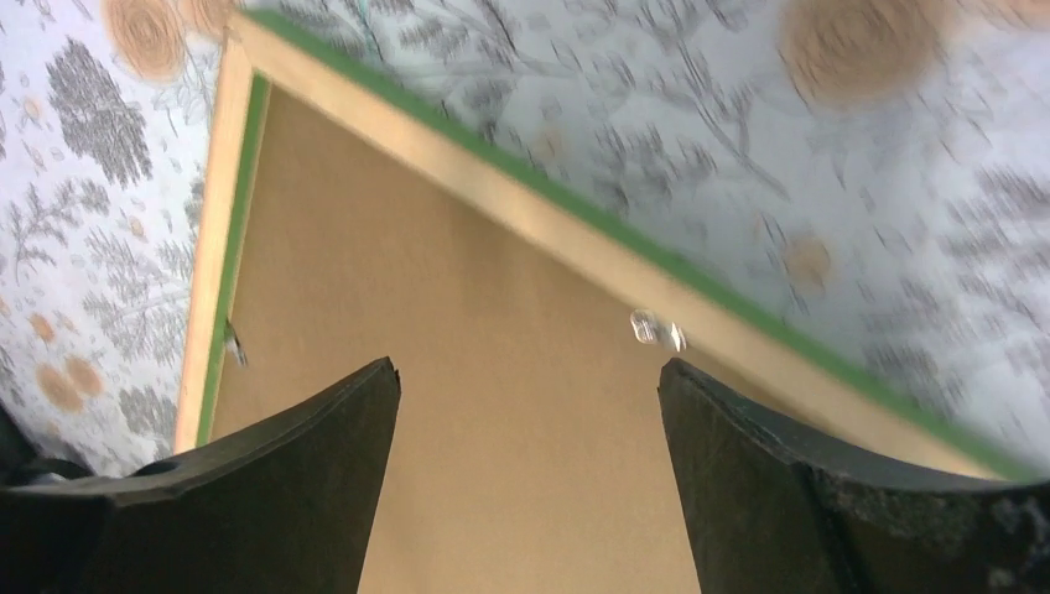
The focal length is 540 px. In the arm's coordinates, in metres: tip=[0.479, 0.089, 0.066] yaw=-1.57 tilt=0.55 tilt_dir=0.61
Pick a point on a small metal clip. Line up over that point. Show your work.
Small metal clip: at (654, 333)
Where the gripper would land: (580, 290)
Error right in the image: about 0.029 m
Error up in the image: about -0.014 m
Image right, in the arm's axes = (cos(yaw), sin(yaw)) = (cos(-1.57), sin(-1.57)) = (0.001, -1.000)
Image up, in the arm's axes = (-sin(yaw), cos(yaw)) = (1.000, 0.001)
Move = error right * image right + error up * image up = 0.029 * (0.001, -1.000) + (-0.014) * (1.000, 0.001) = (-0.014, -0.029) m
Target = tip + move = (0.479, 0.089) + (-0.014, -0.029) = (0.465, 0.060) m
Distance to move = sqrt((-0.014)^2 + (-0.029)^2) = 0.032 m
Lined up already (within 0.02 m)? 0.032 >= 0.02, so no
